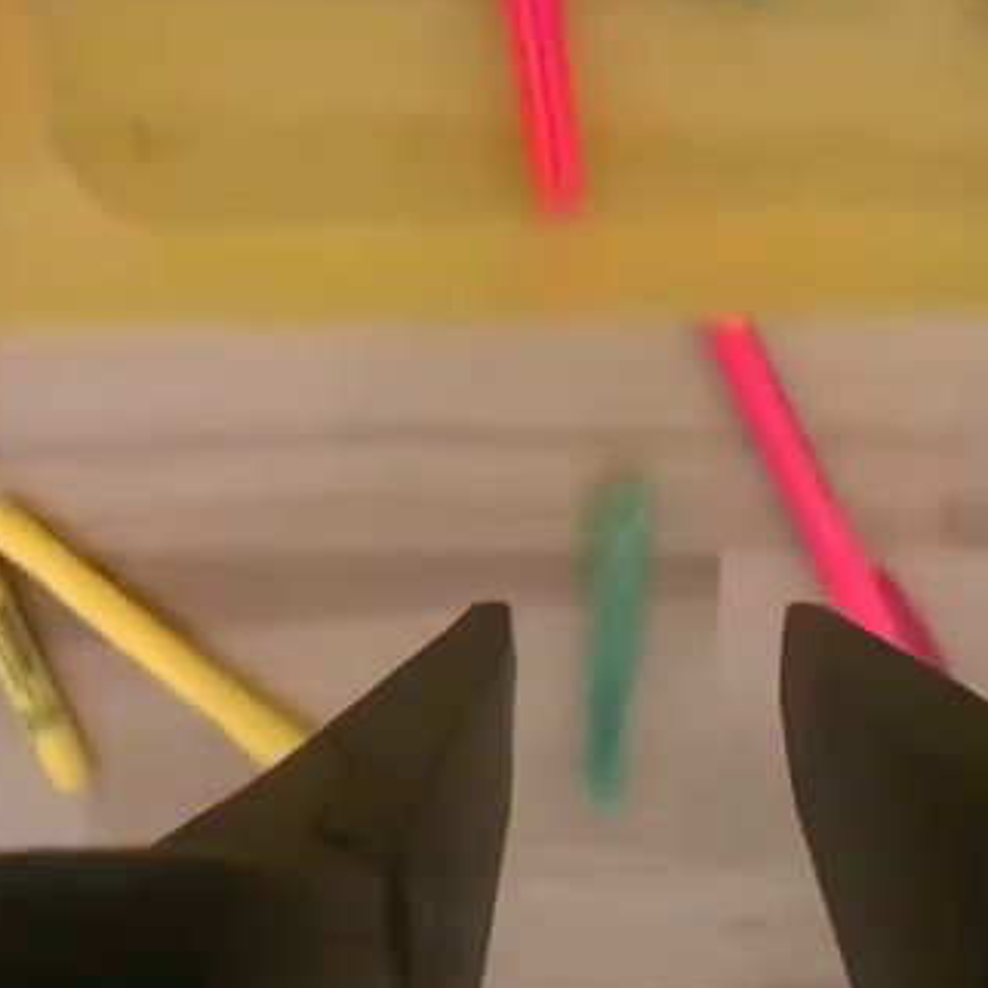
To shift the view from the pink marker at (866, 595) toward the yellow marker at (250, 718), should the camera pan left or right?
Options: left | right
left

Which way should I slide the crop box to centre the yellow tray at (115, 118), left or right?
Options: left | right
left

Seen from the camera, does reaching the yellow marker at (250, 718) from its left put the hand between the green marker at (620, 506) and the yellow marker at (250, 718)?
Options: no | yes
no

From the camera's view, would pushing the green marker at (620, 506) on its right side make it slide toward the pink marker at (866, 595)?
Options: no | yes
no

